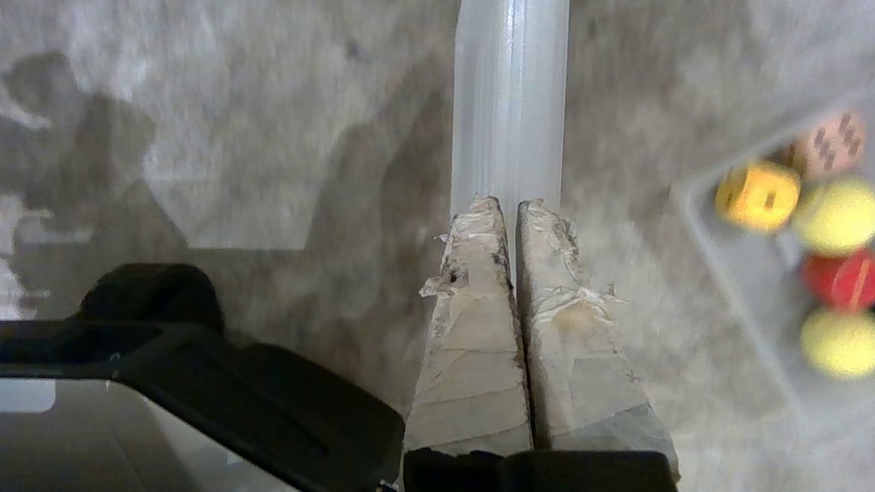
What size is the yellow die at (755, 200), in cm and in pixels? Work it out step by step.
Physical size: about 6.0 cm
Edges: (746, 229), (768, 161)
Apparent size = sqrt((768 - 746)^2 + (229 - 161)^2) = 71 px
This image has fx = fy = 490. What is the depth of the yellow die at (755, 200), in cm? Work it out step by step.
Distance = focal length * physical size / apparent size = 490 * 6.0 / 71 = 41.4 cm
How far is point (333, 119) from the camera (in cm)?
47.1
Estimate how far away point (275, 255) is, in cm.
50.9
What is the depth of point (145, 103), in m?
0.479
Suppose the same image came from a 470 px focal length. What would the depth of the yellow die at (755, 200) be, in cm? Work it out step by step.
Distance = focal length * physical size / apparent size = 470 * 6.0 / 71 = 39.7 cm
